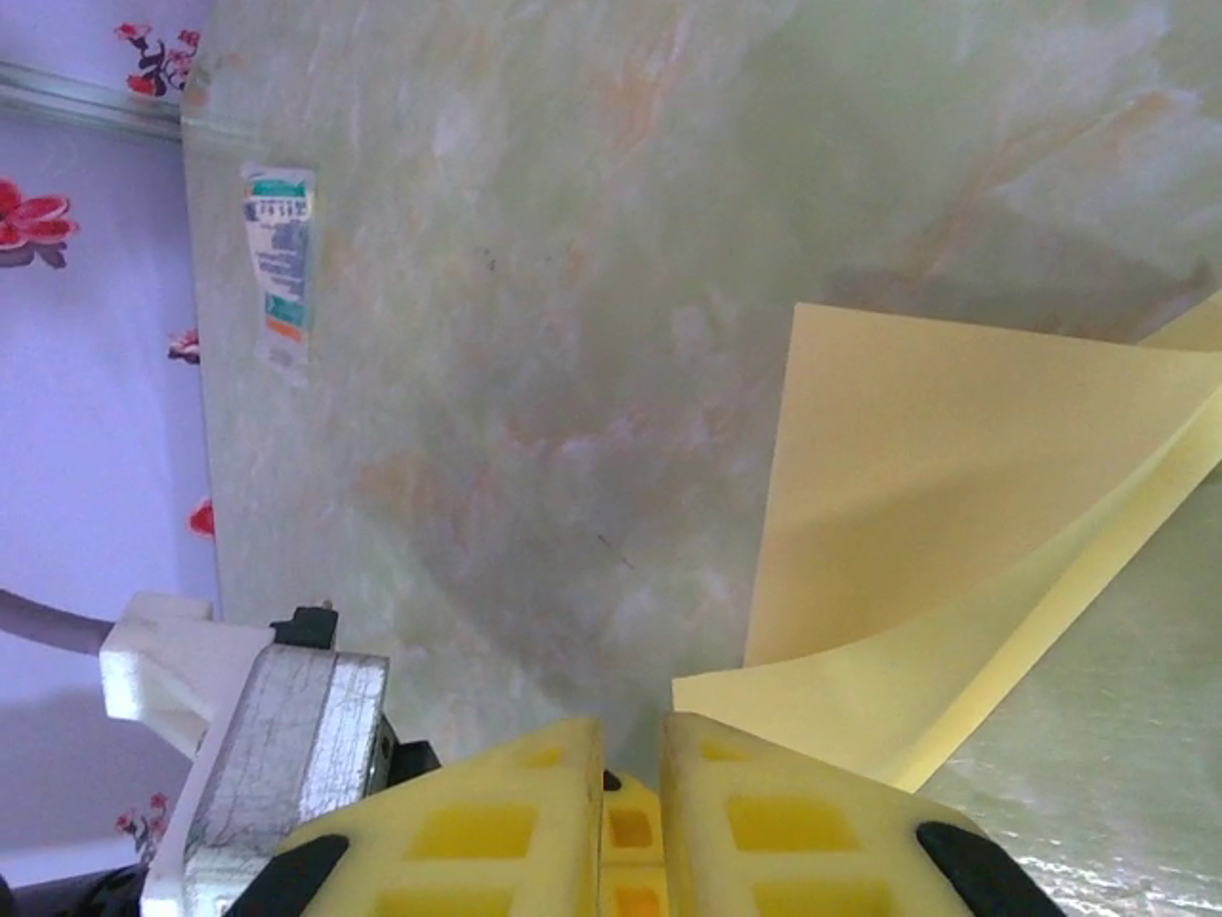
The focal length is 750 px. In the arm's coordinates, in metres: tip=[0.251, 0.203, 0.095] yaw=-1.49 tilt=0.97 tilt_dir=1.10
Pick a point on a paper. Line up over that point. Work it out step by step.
Paper: pixel (957, 518)
Where the gripper would land: (959, 642)
Gap right in the image ≈ 0.001 m
Gap up in the image ≈ 0.024 m
Image right, in the arm's axes = (cos(yaw), sin(yaw)) = (cos(-1.49), sin(-1.49)) = (0.081, -0.997)
Image up, in the arm's axes = (-sin(yaw), cos(yaw)) = (0.997, 0.081)
Move = gap right × image right + gap up × image up = 0.001 × (0.081, -0.997) + 0.024 × (0.997, 0.081) = (0.024, 0.001) m
Target = tip + move = (0.251, 0.203) + (0.024, 0.001) = (0.275, 0.204) m
Length of the move = √(0.024² + 0.001²) = 0.024 m
Lined up before moving (within 0.02 m)? 0.024 ≥ 0.02, so no
